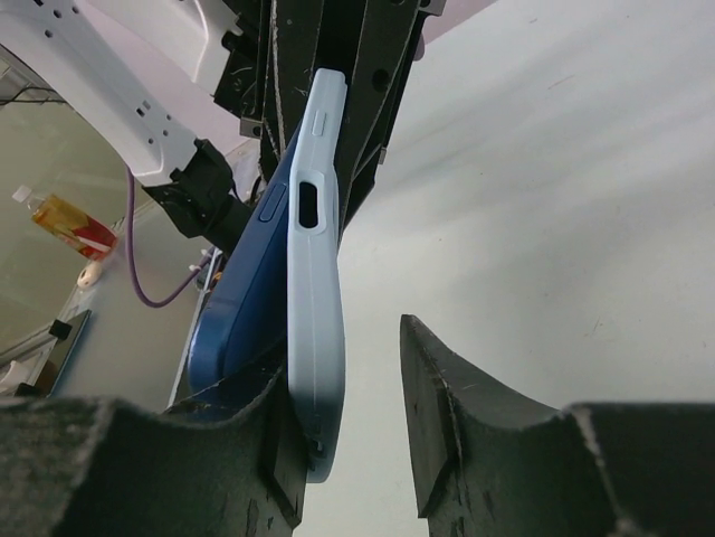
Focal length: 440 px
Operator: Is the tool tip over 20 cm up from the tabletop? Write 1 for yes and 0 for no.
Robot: 0
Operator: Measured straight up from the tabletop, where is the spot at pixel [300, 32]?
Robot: roughly 22.3 cm
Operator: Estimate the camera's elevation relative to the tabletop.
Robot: roughly 26.9 cm
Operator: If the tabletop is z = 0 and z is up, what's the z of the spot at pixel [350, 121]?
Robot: roughly 19.0 cm
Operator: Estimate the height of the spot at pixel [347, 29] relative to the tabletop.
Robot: roughly 21.0 cm
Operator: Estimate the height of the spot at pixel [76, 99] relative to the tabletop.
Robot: roughly 24.2 cm
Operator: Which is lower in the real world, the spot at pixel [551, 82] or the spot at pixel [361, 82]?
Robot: the spot at pixel [551, 82]
